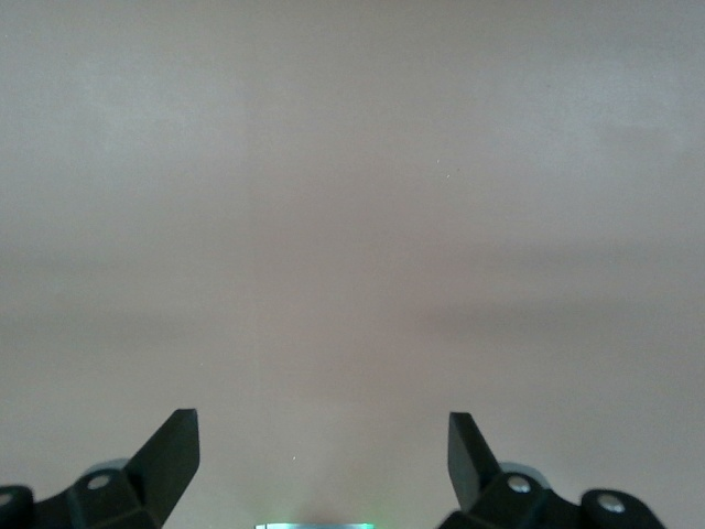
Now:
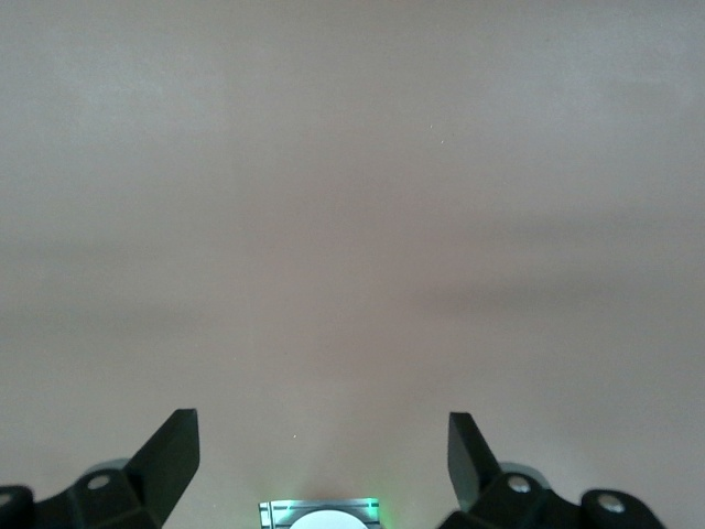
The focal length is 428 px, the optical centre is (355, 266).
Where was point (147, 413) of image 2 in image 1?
[149, 430]
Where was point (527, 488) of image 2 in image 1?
on the gripper
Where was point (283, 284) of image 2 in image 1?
[290, 307]
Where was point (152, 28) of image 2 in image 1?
[179, 61]
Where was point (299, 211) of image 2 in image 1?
[308, 236]
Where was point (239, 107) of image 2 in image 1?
[256, 137]
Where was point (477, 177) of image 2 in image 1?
[480, 211]
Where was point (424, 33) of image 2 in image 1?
[433, 75]
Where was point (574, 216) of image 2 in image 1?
[572, 251]
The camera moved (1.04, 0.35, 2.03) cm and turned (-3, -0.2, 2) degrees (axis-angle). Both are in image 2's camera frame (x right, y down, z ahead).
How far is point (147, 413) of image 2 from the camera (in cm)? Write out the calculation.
Match in image 1: (149, 430)
Lens distortion: small
Corrected for the turn = (149, 430) rotated by (3, 0.2, -2) degrees = (160, 411)
Disparity in x = 160 − 147 = 13 px
Pixels from centre = 160 − 355 = -195 px
Depth = (focal length × move right − pixels from centre × move ahead) ÷ disparity = (428 × 1.04 − (-195) × 2.03) ÷ 13 = (445.12 − (-395.85)) ÷ 13 = 840.97 ÷ 13 = 64.7 cm
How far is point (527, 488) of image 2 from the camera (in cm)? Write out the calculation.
Match in image 1: it moves with the camera, so can't triangulate
Depth ≈ 10.2 cm
